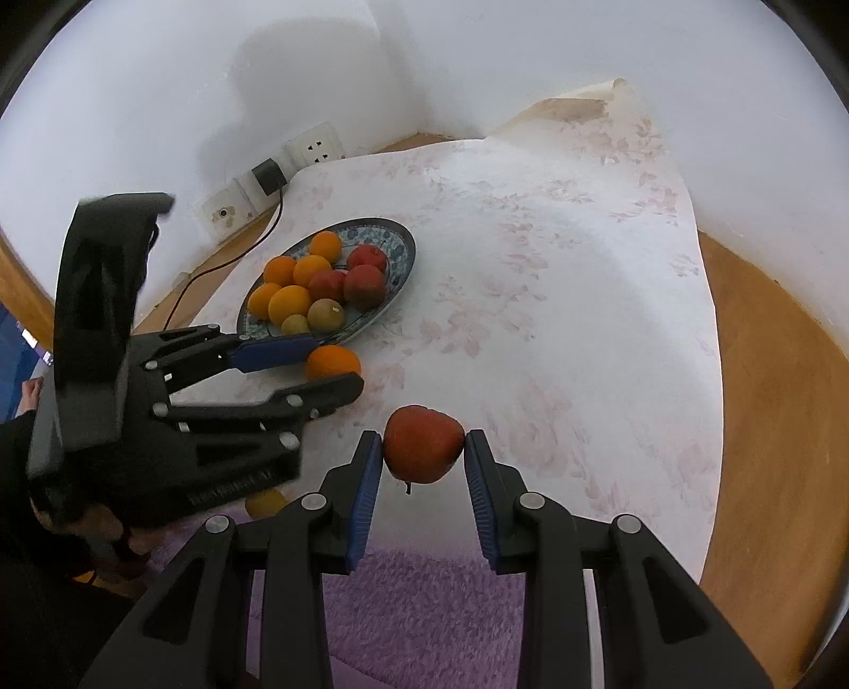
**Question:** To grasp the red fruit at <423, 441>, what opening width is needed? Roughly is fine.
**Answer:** Around 28 millimetres across.

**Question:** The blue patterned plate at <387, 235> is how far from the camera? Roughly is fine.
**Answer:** The camera is 288 millimetres from the blue patterned plate at <387, 235>.

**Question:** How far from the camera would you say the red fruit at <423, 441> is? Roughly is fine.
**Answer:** Depth: 111 millimetres.

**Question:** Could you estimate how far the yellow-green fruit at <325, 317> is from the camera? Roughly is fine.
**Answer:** It's 226 millimetres away.

